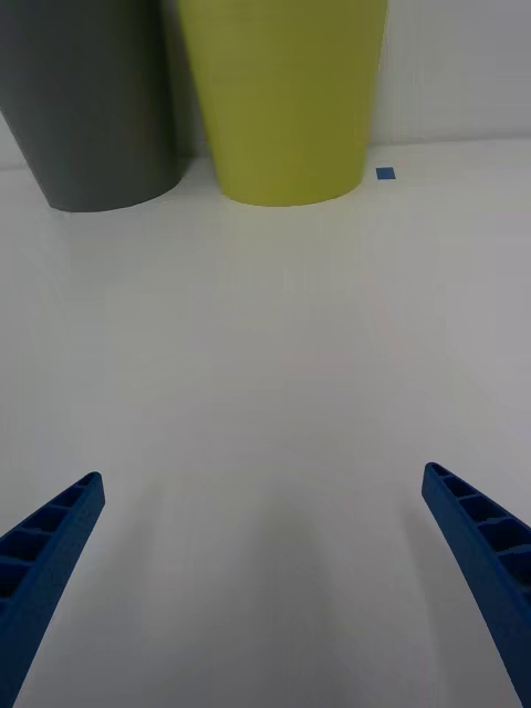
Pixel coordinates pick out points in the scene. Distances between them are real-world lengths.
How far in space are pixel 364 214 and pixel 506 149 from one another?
0.242 m

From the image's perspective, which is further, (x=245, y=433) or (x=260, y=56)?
(x=260, y=56)

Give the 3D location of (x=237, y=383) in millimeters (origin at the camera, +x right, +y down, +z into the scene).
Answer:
(-13, 14, 241)

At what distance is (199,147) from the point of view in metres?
0.576

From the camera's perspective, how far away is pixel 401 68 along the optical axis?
483 millimetres

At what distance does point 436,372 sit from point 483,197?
0.854 ft

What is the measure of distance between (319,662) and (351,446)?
0.291ft

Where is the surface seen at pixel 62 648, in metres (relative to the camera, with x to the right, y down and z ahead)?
(-0.068, 0.101, 0.148)

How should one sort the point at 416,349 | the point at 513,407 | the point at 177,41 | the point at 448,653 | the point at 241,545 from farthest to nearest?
the point at 177,41 > the point at 416,349 > the point at 513,407 > the point at 241,545 > the point at 448,653

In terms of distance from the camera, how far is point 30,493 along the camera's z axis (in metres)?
0.197

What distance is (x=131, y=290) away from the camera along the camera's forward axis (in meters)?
0.327

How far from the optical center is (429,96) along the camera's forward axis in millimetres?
501

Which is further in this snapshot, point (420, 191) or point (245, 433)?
point (420, 191)

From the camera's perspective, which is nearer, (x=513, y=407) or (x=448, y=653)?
(x=448, y=653)

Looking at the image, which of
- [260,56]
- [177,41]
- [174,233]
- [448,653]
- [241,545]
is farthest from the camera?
[177,41]

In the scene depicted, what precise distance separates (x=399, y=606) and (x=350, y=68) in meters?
0.381

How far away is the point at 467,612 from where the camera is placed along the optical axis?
14.6 cm

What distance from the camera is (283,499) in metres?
0.185

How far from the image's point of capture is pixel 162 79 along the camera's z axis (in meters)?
0.429

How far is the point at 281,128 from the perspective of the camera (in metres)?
0.373

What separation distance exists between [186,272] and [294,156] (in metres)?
0.153

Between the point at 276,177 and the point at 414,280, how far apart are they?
178 millimetres

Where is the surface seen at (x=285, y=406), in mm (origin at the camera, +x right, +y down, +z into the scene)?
(13, 25, 226)
